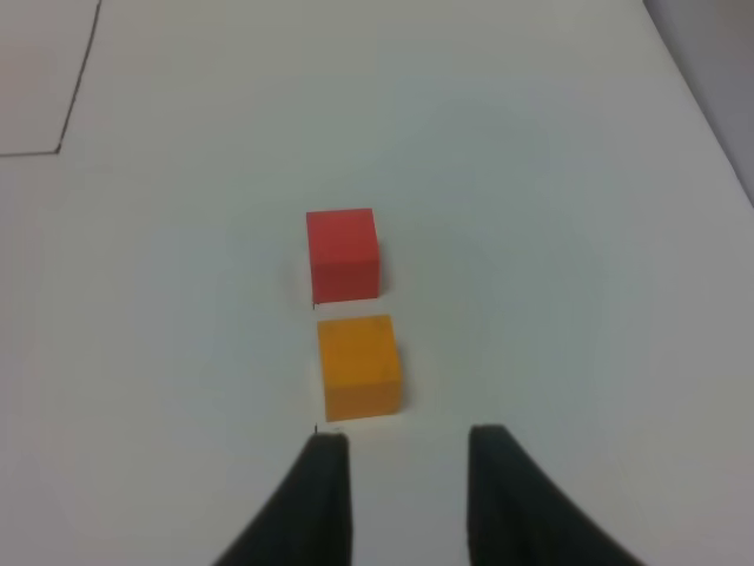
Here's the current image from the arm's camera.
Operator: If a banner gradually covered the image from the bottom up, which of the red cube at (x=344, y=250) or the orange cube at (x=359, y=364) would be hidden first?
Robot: The orange cube
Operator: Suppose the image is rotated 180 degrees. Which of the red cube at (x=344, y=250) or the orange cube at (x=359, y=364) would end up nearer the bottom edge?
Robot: The red cube
